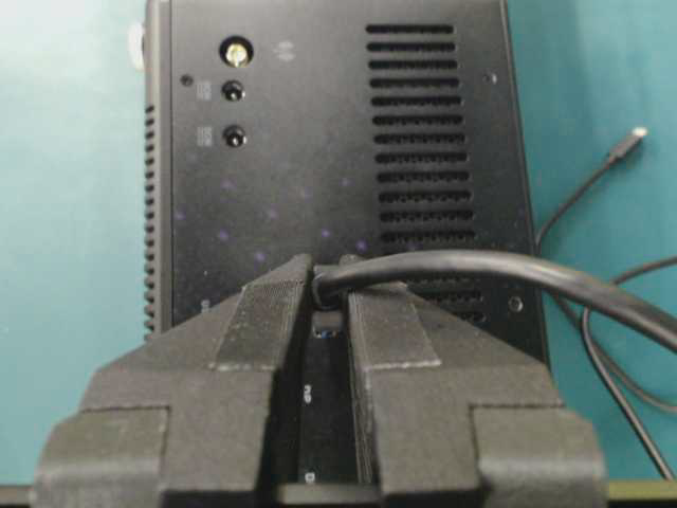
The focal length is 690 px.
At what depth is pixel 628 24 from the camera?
1.465 ft

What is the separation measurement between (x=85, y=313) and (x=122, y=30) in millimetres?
166

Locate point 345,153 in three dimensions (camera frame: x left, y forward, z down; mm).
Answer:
(-3, 216, -35)

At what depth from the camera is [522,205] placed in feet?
0.720

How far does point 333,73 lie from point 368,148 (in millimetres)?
27

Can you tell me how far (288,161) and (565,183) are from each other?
263mm

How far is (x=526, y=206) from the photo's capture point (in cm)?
22.0

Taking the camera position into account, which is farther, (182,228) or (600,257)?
(600,257)

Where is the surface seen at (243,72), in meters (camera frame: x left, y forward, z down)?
(0.029, 0.217, -0.061)

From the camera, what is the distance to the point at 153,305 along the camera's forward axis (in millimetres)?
201

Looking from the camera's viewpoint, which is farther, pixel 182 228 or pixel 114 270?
pixel 114 270

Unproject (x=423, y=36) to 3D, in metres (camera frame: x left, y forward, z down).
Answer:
(-0.029, 0.226, -0.075)

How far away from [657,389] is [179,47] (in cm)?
34.2

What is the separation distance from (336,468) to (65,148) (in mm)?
270

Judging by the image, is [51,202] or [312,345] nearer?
[312,345]

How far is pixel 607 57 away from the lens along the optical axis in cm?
44.1

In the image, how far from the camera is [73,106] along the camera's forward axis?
389 millimetres

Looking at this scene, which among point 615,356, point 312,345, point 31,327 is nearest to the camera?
point 312,345

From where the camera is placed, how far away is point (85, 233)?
1.244 feet

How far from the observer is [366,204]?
0.700 feet

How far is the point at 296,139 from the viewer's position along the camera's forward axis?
0.704 ft

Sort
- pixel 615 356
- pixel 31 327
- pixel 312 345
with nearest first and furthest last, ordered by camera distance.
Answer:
pixel 312 345
pixel 31 327
pixel 615 356

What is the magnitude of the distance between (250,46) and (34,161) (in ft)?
0.704
